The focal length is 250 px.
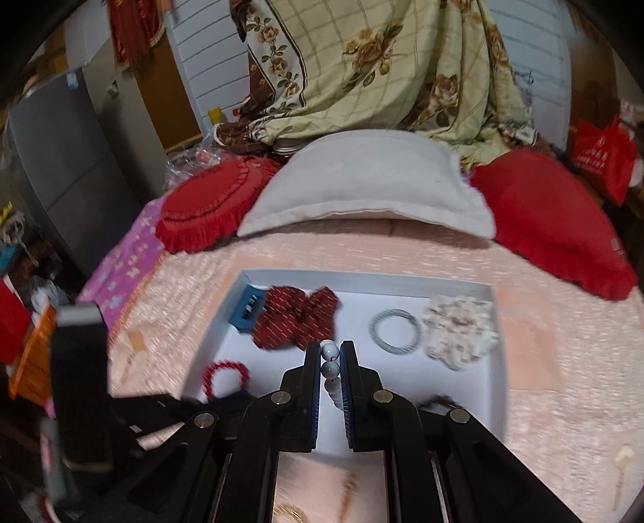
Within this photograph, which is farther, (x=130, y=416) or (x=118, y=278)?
(x=118, y=278)

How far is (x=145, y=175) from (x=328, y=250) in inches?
66.73

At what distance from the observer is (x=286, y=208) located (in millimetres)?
394

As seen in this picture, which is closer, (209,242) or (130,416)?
(130,416)

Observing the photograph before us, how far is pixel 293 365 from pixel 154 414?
16.3 centimetres

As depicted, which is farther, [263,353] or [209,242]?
[209,242]

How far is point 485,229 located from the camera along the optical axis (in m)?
0.28

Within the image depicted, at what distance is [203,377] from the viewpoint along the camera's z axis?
267mm

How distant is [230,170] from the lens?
499mm

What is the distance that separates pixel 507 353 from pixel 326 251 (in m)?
0.29

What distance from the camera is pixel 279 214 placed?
1.318 feet

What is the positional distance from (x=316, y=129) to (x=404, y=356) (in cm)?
69.8

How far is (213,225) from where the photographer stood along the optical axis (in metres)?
0.43

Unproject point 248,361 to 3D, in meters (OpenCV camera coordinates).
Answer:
(-0.091, 0.091, 0.279)

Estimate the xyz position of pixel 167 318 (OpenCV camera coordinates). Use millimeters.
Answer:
(-264, 54, 355)

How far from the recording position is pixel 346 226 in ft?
1.35

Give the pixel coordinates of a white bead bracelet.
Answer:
(328, 352)

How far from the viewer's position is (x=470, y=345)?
0.20 metres
